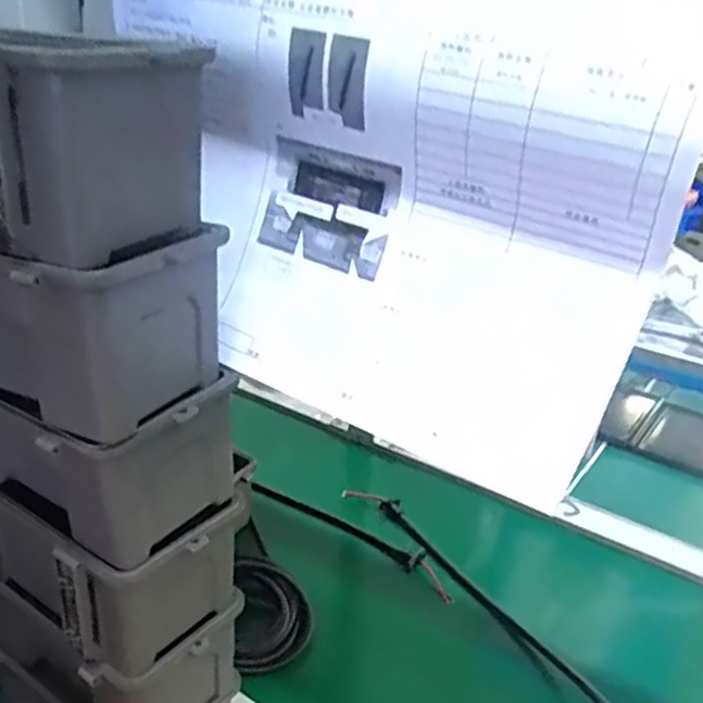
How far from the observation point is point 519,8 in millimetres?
304

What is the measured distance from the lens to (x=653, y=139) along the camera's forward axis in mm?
284

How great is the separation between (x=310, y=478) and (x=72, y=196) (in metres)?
0.683

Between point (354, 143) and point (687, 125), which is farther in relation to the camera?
point (354, 143)

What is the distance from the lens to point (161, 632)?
1.279 feet

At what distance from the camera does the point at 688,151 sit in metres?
0.280

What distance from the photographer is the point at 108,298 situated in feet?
0.941

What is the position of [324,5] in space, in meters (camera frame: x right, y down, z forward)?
(-0.013, -0.149, 0.343)

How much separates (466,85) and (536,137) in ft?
0.115

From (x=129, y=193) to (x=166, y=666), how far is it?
0.256 metres

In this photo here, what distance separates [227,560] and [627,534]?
0.536 metres

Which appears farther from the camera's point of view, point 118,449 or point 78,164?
point 118,449

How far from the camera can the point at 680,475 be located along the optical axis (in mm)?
933

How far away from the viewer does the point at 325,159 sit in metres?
0.377

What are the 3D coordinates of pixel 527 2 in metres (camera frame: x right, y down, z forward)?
(0.064, -0.129, 0.303)

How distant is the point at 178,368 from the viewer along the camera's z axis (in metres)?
0.346

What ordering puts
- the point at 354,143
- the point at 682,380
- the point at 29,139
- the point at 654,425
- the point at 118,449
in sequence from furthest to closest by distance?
the point at 682,380 > the point at 654,425 > the point at 354,143 > the point at 118,449 > the point at 29,139

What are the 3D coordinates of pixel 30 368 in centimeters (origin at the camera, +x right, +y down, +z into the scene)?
(-14.6, 0.8, 32.7)

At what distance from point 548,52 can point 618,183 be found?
0.179 feet

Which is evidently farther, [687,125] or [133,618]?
[133,618]

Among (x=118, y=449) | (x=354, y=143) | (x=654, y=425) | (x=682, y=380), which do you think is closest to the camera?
(x=118, y=449)

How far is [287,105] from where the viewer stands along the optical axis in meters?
0.375
